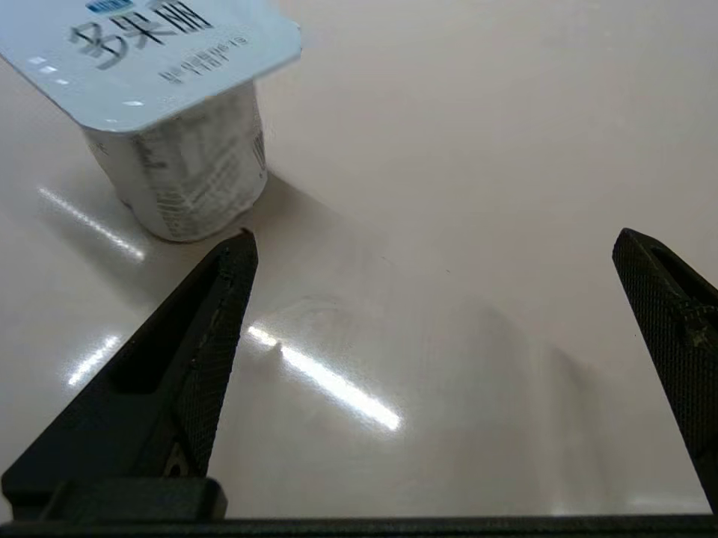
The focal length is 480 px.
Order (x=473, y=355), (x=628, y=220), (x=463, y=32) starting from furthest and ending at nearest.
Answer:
(x=463, y=32) → (x=628, y=220) → (x=473, y=355)

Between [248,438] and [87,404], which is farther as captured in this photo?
[248,438]

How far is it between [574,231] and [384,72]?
4.62 inches

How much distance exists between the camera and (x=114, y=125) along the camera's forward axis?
0.393 ft

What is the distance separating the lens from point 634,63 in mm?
244

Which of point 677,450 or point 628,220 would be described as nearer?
point 677,450

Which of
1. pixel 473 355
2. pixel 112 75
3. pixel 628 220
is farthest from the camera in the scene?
pixel 628 220

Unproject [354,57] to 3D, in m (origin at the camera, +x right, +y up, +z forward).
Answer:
(-0.002, 0.103, 0.237)

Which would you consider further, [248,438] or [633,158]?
[633,158]

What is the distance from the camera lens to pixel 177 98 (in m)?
0.126

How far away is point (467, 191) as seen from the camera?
0.638 feet

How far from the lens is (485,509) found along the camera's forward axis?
134 mm

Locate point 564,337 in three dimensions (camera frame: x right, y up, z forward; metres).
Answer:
(0.071, -0.024, 0.162)

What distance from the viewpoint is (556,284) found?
17.3cm

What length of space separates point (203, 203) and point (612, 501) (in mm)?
156

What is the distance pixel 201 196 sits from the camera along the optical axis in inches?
6.35

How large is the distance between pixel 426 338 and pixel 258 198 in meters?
0.084

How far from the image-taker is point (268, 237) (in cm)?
18.1

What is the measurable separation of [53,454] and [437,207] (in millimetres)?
150

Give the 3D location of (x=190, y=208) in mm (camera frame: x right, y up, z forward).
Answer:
(-55, 20, 164)

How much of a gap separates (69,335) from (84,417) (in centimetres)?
10.0

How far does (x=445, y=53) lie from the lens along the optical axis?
0.241 meters

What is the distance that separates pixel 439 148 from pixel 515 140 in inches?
1.40
